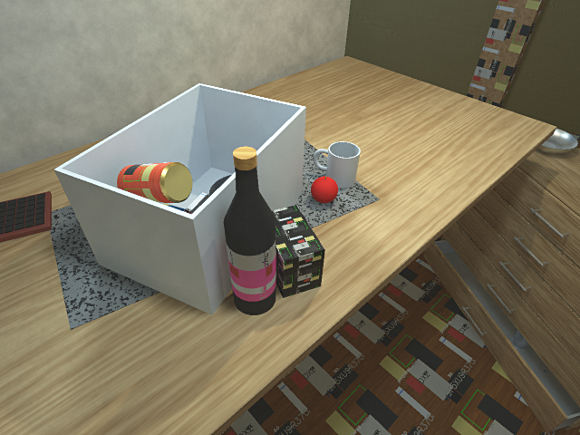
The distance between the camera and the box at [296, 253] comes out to 625 mm.
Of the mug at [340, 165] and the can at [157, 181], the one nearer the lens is the can.
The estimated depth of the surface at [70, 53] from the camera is 943 mm.
